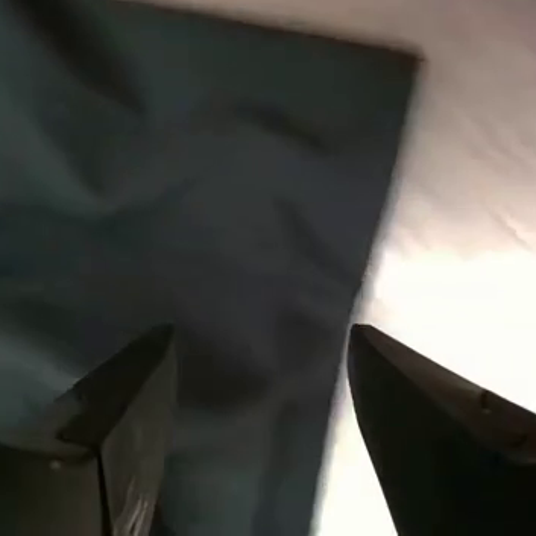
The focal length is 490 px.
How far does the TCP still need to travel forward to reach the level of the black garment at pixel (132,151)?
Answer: Estimated 3.1in.
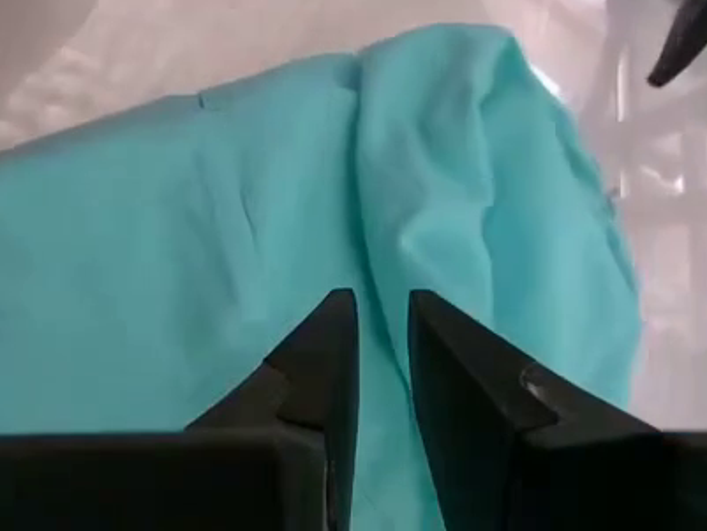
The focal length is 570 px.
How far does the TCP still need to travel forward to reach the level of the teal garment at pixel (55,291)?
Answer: Estimated 2.8in.
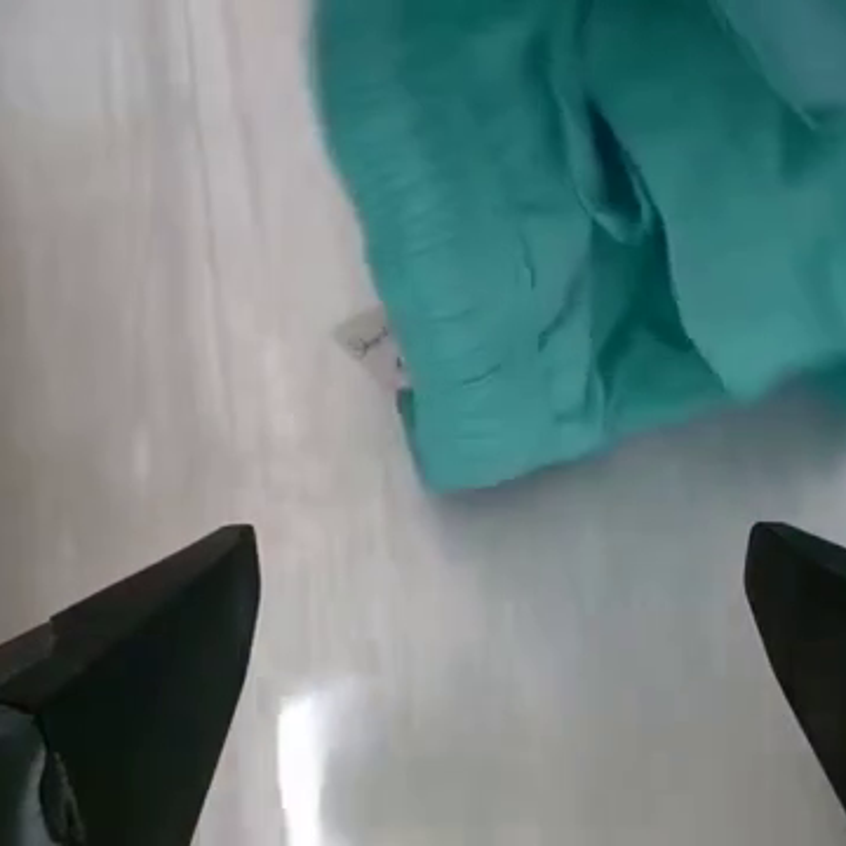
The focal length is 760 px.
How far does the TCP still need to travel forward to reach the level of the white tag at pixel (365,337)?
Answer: Estimated 9.3in.
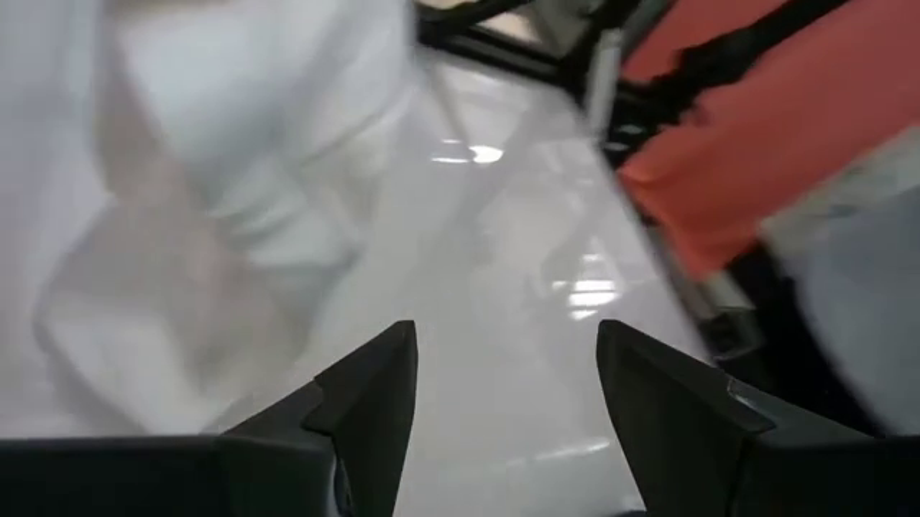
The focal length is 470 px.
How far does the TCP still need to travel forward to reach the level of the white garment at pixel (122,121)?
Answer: Estimated 9.6in.
